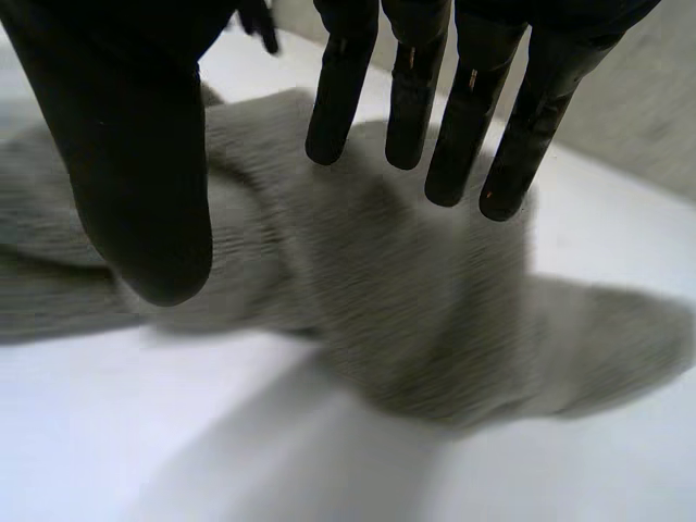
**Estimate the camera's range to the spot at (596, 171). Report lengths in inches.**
24.8 inches.

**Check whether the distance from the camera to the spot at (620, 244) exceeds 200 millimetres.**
Yes.

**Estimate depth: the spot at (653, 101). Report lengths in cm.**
59.6 centimetres.

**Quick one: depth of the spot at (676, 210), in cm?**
59.0 centimetres.

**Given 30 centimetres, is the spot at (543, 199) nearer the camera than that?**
No.

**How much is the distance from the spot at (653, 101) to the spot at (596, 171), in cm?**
11.4 centimetres.

